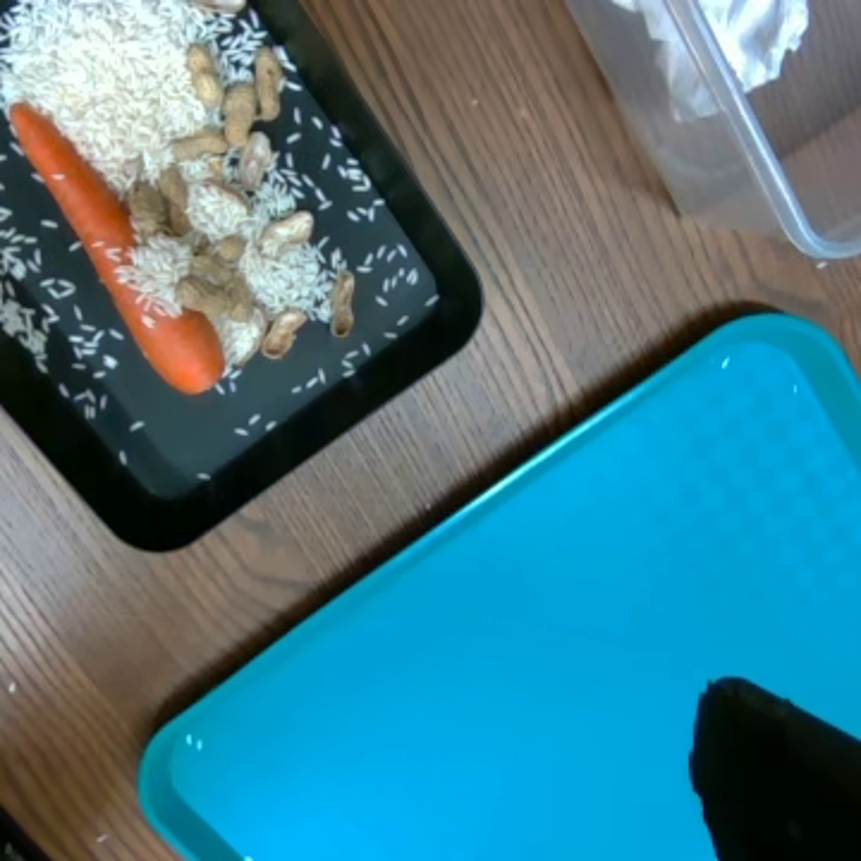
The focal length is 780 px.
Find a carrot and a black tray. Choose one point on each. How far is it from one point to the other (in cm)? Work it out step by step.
Carrot: at (178, 343), depth ≈ 32.3 cm
Black tray: at (163, 477), depth ≈ 36.6 cm
Offset across the image ≈ 6.0 cm
Depth offset = 36.6 − 32.3 = 4.3 cm
Total distance = √(offset across the image² + depth offset²) = √(6.0² + 4.3²) = 7.4 cm
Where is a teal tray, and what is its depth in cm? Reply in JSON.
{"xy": [711, 546], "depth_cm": 39.9}
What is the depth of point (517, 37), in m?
0.33
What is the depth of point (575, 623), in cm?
40.5
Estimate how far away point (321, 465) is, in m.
0.37
